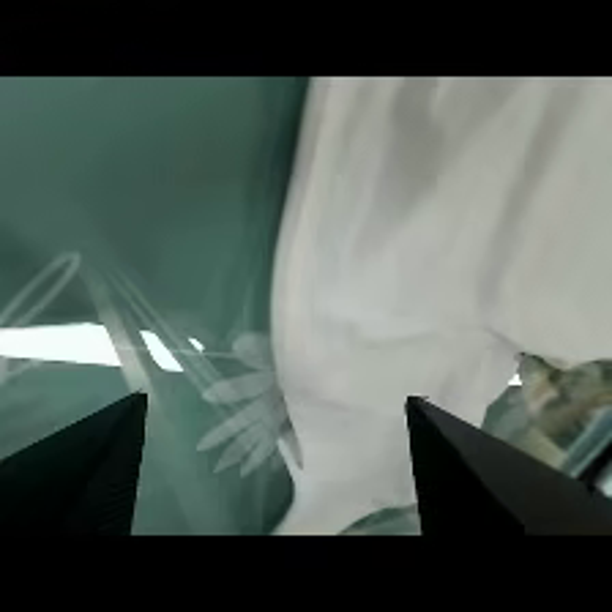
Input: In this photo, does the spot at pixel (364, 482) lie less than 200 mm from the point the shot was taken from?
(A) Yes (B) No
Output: (B) No
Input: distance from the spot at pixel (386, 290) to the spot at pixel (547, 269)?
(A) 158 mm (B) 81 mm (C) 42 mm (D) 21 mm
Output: (A) 158 mm
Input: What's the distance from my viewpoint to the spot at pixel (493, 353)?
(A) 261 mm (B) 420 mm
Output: (B) 420 mm
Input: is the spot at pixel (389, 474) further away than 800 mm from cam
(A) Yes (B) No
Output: (B) No
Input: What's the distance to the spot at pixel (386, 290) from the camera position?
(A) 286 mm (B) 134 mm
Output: (A) 286 mm
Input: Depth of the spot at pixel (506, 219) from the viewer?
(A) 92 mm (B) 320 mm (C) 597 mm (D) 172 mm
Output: (B) 320 mm
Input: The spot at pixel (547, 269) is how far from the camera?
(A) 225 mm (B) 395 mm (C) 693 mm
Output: (B) 395 mm
